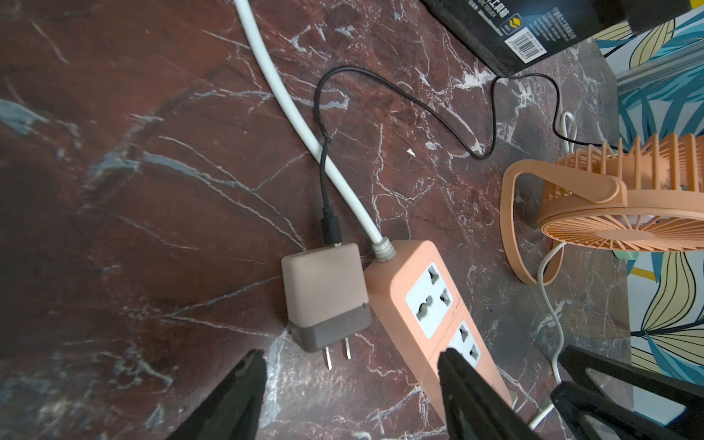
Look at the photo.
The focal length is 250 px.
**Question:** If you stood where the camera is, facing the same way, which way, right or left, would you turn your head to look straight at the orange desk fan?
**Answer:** right

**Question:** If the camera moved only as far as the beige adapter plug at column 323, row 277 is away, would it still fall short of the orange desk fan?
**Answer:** yes

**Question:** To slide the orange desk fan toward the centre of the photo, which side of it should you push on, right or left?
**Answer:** right

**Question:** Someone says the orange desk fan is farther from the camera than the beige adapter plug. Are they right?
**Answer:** yes

